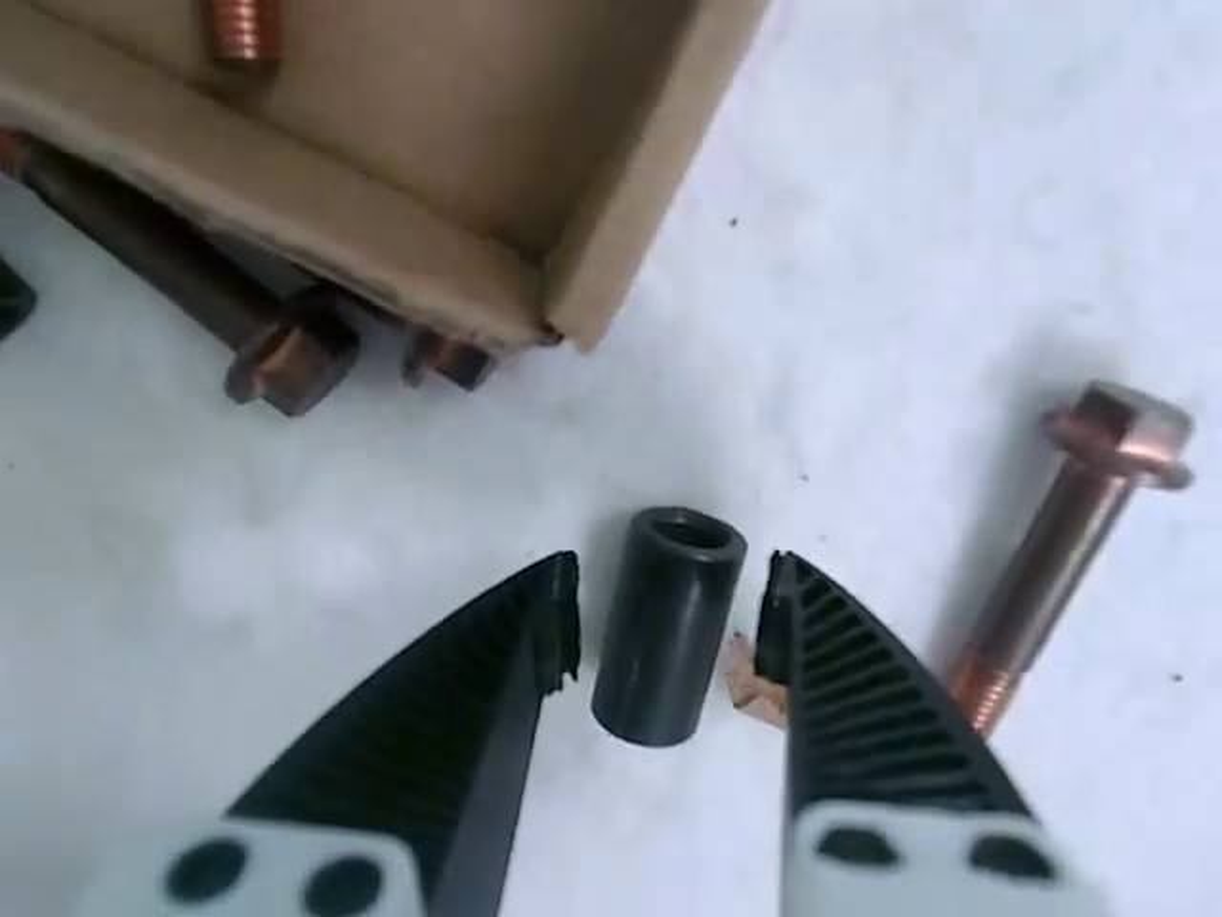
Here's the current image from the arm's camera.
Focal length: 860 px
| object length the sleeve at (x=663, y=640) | 1.6 in |
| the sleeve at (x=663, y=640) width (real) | 0.7 in |
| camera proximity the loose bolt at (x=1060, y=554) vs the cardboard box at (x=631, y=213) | the cardboard box |
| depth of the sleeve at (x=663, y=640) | 5.4 in |
